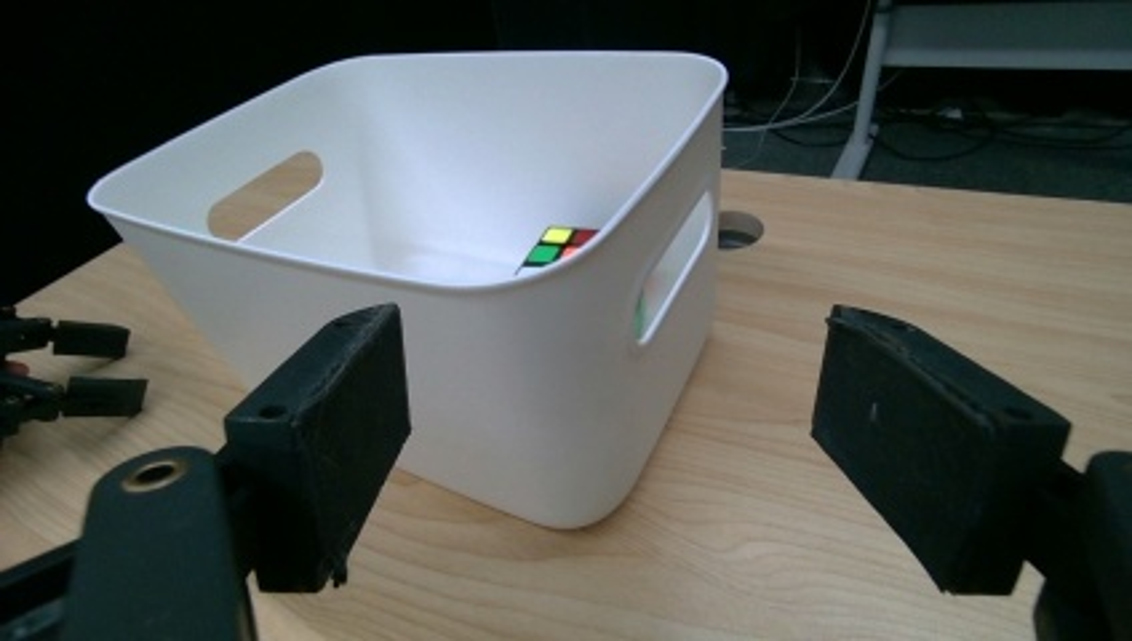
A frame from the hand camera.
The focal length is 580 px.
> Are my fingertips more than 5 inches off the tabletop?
Yes.
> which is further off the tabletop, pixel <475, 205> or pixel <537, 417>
Pixel <537, 417>.
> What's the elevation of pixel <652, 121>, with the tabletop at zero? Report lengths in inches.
4.6 inches.
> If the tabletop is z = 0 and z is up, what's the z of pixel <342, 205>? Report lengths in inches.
2.7 inches.
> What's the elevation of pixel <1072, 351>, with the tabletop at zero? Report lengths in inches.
0.0 inches.
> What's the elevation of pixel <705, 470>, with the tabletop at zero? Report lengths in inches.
0.0 inches.
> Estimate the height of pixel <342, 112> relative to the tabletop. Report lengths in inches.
4.8 inches.
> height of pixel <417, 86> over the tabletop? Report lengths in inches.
5.2 inches.
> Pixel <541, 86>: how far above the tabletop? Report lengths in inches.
5.2 inches.
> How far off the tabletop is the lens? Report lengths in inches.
9.4 inches.
